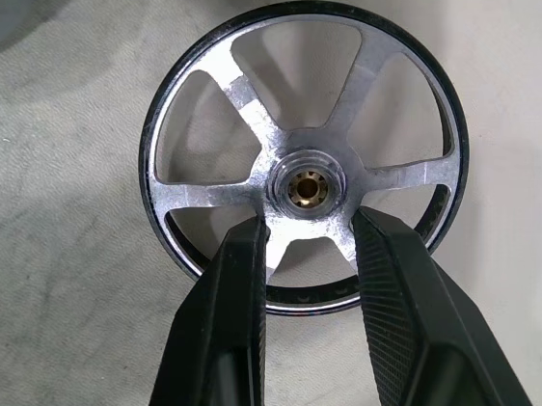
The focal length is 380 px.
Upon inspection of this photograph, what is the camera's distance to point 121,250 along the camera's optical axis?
111 millimetres

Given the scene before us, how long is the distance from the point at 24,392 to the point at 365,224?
0.347ft

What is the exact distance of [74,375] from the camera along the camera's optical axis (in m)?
0.111

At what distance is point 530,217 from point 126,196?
15.6 cm

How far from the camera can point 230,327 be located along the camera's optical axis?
6.3 centimetres

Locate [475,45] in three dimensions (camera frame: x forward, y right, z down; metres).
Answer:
(0.139, 0.077, -0.059)

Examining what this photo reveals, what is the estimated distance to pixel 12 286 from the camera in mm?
105

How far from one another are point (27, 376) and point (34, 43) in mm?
93

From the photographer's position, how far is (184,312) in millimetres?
67

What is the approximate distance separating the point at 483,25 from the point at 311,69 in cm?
7.3

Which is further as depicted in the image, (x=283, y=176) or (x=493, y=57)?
(x=493, y=57)

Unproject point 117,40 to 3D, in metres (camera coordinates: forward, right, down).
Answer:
(0.107, -0.044, -0.047)

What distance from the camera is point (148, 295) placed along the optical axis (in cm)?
11.5

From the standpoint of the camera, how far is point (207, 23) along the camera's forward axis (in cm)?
11.3

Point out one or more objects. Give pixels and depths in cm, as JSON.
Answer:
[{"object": "spoked rotor", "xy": [302, 153], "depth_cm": 9.2}]

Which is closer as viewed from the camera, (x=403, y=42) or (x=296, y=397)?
(x=403, y=42)

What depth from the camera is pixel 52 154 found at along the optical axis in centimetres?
10.4
